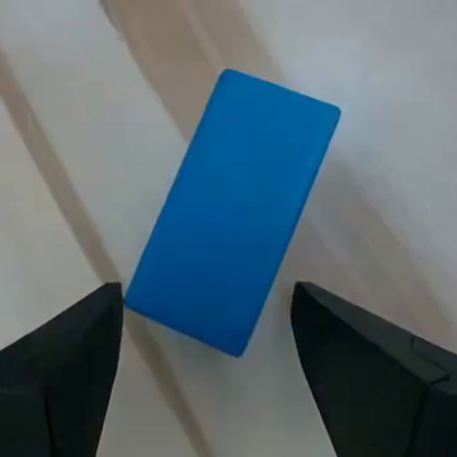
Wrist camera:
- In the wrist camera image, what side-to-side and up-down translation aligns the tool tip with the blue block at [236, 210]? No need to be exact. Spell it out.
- Right: one centimetre; up: two centimetres.
